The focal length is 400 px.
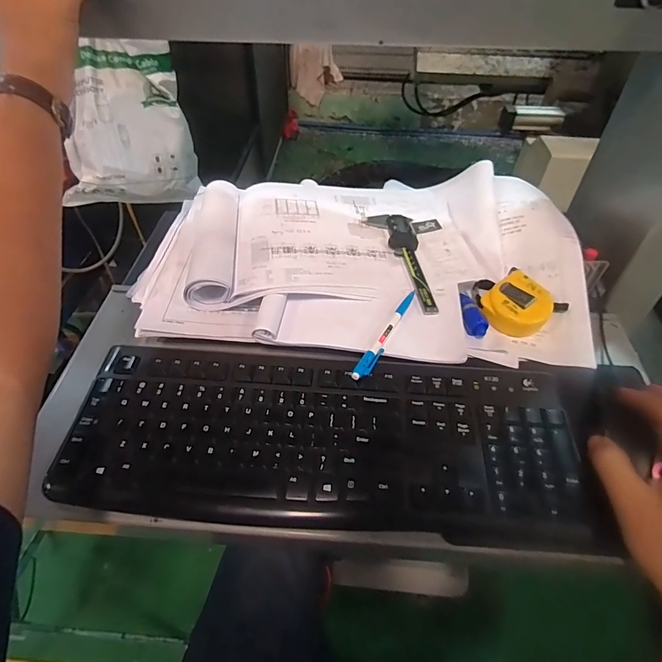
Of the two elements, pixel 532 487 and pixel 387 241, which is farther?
pixel 387 241

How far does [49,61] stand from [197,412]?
0.324 meters

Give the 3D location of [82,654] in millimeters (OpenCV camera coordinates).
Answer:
(-647, 843, 1035)

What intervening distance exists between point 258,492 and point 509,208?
0.459 m

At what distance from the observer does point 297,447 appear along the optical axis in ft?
1.099

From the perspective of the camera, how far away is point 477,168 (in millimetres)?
551

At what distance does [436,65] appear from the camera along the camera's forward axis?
193.2cm

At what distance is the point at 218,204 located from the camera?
1.690ft

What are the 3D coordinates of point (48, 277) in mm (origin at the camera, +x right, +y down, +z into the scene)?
(-218, -42, 307)

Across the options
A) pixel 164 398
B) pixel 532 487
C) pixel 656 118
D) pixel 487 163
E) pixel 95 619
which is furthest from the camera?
pixel 95 619

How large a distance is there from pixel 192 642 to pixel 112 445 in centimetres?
43.4

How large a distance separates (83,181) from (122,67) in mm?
187

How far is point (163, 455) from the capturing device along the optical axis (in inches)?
13.13

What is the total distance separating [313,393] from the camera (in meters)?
0.366

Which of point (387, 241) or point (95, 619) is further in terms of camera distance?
point (95, 619)

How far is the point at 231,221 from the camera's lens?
501 millimetres

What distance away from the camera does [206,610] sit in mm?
604

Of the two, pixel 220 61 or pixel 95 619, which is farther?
pixel 220 61

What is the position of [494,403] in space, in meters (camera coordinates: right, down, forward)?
(0.148, 0.066, 0.360)

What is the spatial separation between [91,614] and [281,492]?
1348mm

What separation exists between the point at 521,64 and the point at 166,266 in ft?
7.065

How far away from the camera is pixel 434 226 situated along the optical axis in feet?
1.739

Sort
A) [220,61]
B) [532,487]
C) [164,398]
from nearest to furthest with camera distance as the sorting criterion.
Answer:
[532,487] < [164,398] < [220,61]
